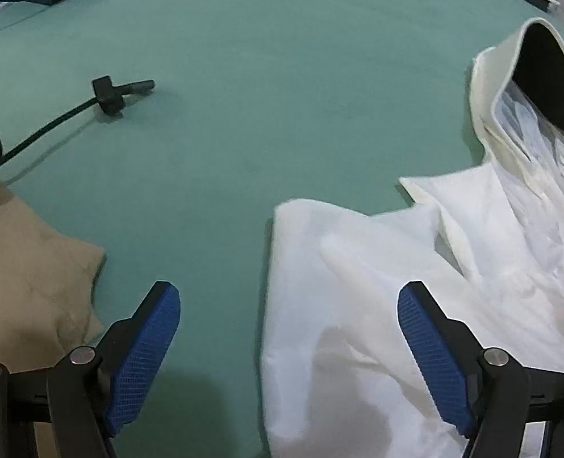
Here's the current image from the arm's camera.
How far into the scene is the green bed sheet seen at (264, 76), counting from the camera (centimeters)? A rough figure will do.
25 centimeters
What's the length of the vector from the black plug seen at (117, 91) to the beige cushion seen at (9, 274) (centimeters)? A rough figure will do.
13 centimeters
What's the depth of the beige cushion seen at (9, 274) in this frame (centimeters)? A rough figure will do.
10 centimeters
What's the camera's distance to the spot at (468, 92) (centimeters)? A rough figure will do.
31 centimeters
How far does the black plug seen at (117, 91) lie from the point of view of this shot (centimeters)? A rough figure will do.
19 centimeters
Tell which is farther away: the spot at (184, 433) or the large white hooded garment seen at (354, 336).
the large white hooded garment seen at (354, 336)
